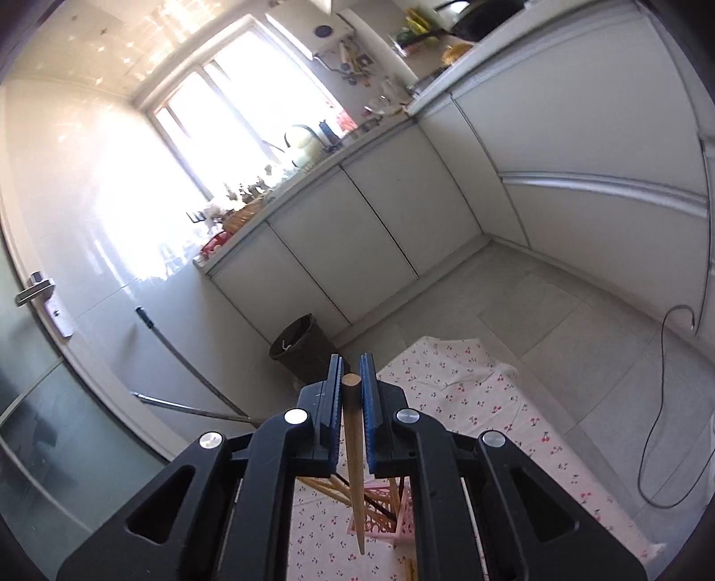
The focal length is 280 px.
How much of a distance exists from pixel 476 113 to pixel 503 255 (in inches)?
27.58

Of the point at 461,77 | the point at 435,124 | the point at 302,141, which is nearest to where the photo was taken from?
the point at 461,77

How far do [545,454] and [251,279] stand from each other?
4.103 feet

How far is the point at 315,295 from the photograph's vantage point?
128.4 centimetres

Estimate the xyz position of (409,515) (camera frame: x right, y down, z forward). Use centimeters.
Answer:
(6.7, 25.9, 24.3)

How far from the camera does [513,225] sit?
0.903m

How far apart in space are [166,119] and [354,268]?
74.02 inches

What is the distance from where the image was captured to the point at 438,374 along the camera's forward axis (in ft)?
1.702

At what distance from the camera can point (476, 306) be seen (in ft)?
3.306

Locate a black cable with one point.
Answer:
[661, 402]

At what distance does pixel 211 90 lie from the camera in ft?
4.522

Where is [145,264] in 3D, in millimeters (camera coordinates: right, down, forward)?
(-798, -121, 840)

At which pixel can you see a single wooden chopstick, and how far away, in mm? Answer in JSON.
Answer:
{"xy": [355, 456], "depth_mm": 116}

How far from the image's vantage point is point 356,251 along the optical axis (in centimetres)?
122.7

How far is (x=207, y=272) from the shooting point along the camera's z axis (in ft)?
3.900

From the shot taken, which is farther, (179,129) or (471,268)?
(179,129)

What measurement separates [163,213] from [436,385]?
141.0cm

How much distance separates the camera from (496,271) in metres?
1.086

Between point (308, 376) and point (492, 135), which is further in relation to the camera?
point (308, 376)

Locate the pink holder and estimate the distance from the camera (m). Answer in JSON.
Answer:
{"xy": [384, 514], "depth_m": 0.273}
